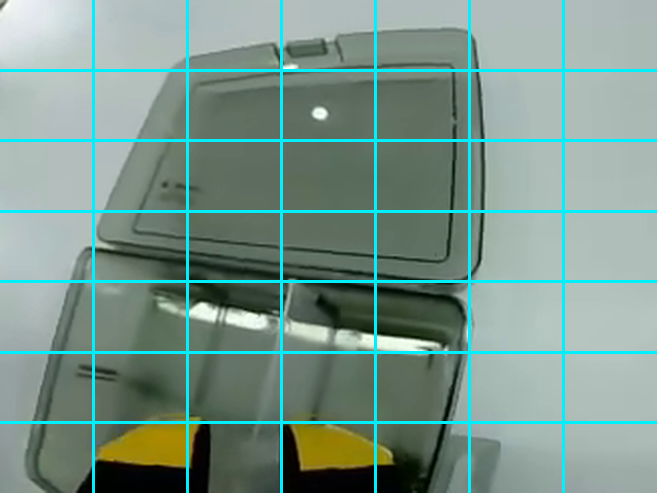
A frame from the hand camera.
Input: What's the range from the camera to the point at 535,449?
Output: 5 inches.
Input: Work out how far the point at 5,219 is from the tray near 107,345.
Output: 8 inches.
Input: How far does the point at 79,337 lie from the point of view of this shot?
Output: 6 inches.
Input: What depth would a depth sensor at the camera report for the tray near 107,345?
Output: 7 inches.
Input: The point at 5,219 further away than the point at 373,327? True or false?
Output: True.
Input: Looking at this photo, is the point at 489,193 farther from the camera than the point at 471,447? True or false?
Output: True.
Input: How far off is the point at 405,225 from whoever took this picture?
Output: 6 inches.
